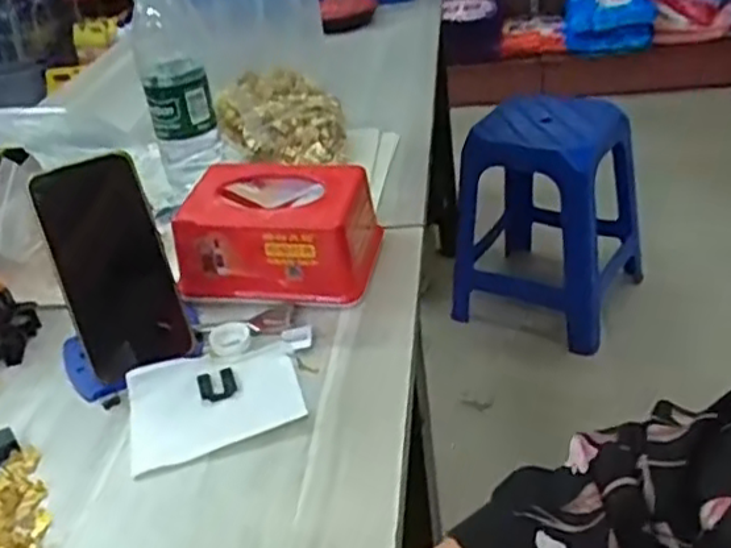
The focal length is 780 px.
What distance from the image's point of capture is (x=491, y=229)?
1905 mm

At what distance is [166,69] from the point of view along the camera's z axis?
81.2 cm

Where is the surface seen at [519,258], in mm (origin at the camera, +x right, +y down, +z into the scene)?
(406, -40, 2056)

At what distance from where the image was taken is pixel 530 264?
2.08 m

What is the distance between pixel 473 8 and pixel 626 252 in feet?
3.14

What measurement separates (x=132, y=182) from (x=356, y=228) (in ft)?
0.65

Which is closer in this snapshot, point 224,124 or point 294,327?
point 294,327

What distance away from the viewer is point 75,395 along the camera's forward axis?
57.0cm

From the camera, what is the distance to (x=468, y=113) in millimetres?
2583

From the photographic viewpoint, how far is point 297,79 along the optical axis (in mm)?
912

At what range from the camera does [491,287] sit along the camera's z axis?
1757mm

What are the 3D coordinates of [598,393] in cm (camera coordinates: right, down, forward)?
(44.4, 22.7, 148.7)

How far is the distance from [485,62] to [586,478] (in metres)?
2.15

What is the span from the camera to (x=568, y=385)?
5.009 feet

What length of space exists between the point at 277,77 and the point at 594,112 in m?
0.83

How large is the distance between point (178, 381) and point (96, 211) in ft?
0.44

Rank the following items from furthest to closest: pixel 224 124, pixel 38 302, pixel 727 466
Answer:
1. pixel 224 124
2. pixel 38 302
3. pixel 727 466

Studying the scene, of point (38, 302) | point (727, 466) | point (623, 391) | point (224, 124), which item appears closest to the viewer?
point (727, 466)

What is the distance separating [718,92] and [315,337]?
1.35m

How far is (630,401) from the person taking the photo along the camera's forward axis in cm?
148.2

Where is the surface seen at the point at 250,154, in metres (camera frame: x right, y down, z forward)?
(-0.124, -0.129, 0.847)

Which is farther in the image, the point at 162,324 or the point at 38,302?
the point at 38,302

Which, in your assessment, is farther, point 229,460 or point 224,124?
point 224,124
